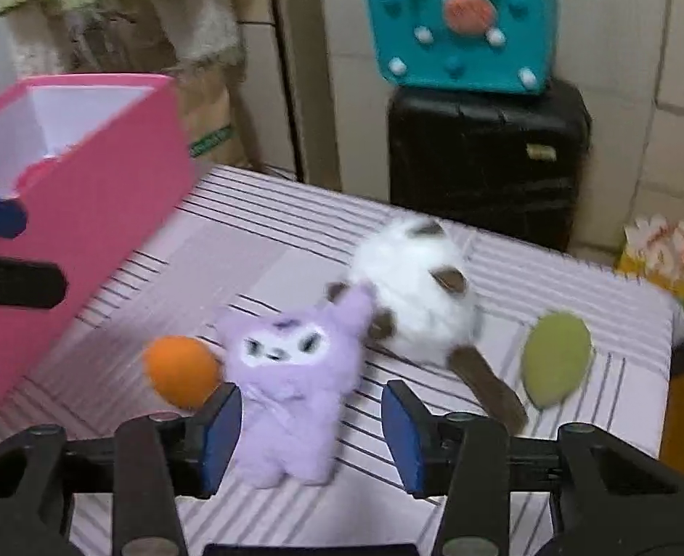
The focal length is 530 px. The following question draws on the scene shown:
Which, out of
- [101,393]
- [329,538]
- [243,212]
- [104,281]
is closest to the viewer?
[329,538]

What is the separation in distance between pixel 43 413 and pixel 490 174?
31.64 inches

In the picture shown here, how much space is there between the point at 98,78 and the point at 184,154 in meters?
0.112

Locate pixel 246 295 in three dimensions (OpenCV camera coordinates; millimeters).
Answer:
(-65, 12, 367)

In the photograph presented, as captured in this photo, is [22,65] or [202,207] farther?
[22,65]

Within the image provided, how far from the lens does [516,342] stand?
0.322 metres

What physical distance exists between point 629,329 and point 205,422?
11.99 inches

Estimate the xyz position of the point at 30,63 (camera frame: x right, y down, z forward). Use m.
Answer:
(-0.647, -0.452, 0.931)

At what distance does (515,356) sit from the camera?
1.030 ft

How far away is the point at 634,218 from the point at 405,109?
59.3cm

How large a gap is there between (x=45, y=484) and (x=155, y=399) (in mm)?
250

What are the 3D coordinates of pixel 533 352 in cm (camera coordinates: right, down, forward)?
(10.6, 4.1, 28.5)

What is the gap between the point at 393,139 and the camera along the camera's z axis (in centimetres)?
94.6

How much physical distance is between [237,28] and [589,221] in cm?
100.3

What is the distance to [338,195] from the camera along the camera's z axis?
1.472 feet

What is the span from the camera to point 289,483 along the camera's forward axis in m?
0.262

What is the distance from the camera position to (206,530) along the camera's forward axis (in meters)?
0.242

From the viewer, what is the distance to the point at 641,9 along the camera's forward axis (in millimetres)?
793

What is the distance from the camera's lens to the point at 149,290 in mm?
377

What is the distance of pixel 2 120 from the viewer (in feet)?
1.478

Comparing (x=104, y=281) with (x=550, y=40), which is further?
(x=550, y=40)

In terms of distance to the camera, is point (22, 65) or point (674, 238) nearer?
point (22, 65)

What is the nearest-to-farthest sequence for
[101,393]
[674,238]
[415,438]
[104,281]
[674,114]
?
[415,438] → [101,393] → [104,281] → [674,114] → [674,238]
